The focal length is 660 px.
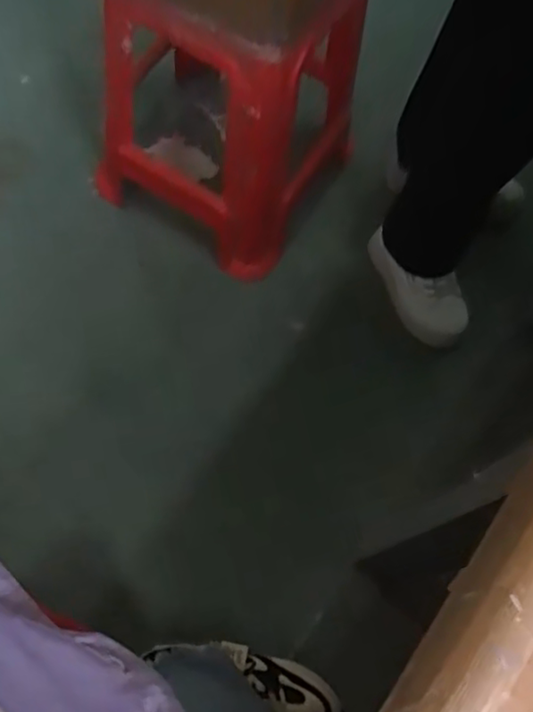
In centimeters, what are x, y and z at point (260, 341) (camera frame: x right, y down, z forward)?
(-1.4, -1.7, 111.1)

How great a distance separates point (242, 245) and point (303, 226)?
0.483 ft

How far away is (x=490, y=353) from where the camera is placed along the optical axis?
1050 millimetres

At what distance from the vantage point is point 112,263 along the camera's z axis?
119.6 centimetres

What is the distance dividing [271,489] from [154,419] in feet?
0.789

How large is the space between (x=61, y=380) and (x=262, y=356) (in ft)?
1.155

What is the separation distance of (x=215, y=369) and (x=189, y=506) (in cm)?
24.4

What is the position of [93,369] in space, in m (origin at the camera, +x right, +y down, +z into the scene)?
(-0.303, 0.028, 1.130)

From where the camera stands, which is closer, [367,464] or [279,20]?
[279,20]

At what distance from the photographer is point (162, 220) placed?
114.4cm

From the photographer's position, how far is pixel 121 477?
3.696ft

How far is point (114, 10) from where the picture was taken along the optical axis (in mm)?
917

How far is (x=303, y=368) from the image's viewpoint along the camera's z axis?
3.662ft

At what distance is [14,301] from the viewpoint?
118.3cm

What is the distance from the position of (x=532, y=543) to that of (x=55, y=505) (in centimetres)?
98.2

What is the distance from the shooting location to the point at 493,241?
1175 millimetres

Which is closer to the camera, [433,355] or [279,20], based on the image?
[279,20]

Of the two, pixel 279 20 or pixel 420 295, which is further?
pixel 420 295

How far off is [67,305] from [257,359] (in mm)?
374

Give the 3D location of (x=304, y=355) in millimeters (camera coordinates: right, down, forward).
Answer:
(60, 5, 1115)

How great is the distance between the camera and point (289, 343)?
111.3 centimetres
